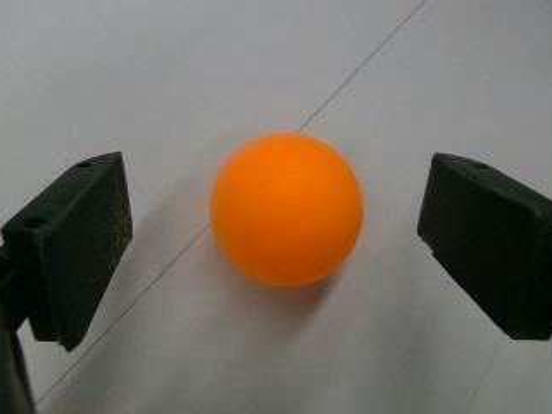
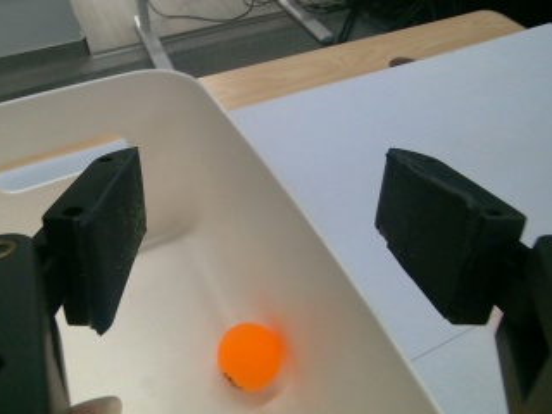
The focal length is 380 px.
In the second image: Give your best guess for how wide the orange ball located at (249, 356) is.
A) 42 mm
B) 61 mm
A)
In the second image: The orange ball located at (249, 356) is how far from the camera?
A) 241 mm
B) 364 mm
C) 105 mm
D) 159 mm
A)
